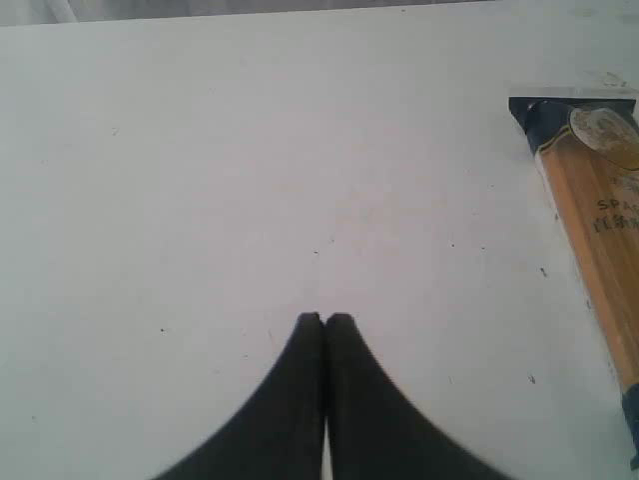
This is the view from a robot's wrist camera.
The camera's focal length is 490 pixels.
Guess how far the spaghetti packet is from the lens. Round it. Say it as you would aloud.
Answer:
Thirty centimetres
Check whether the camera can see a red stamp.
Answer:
No
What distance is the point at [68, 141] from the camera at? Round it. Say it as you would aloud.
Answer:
Forty-seven centimetres
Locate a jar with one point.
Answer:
Not found
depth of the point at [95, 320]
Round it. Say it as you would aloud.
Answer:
Thirty-one centimetres
